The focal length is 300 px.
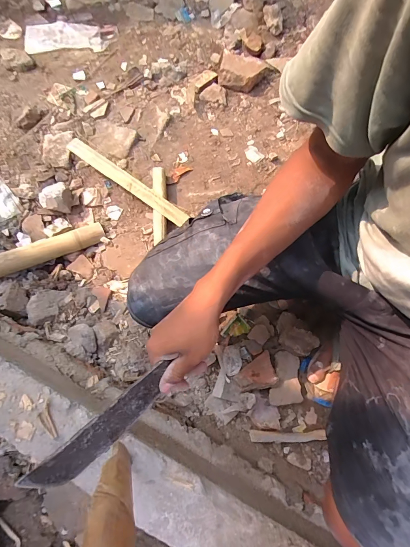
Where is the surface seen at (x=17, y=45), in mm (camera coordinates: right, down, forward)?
(-624, -756, 1008)

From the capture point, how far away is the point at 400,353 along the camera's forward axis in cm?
41.2

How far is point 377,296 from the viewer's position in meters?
0.426

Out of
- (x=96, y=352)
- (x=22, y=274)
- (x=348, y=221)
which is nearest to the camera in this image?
(x=348, y=221)

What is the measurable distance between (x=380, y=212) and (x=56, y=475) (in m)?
0.478

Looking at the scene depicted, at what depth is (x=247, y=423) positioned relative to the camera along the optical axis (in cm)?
65.5

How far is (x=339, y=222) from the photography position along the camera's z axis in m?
0.461

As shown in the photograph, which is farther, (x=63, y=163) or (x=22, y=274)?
(x=63, y=163)

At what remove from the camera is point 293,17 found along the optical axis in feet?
3.609

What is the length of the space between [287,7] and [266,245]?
1217 millimetres

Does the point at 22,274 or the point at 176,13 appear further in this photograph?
the point at 176,13

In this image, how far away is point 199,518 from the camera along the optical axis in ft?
1.150

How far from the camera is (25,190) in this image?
0.783m

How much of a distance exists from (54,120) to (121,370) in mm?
754

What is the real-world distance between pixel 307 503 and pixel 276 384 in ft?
0.686

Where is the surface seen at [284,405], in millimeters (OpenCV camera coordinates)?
(178, 294, 676)

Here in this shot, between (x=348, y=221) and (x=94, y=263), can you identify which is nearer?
(x=348, y=221)

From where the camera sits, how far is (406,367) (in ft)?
1.308

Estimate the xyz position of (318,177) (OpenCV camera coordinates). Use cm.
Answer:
(13.6, -11.5, 36.4)

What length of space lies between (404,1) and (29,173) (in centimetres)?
87.0

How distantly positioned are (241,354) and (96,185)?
584mm

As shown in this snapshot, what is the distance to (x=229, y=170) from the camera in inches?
33.97

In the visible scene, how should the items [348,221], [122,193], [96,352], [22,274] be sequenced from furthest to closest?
1. [122,193]
2. [22,274]
3. [96,352]
4. [348,221]
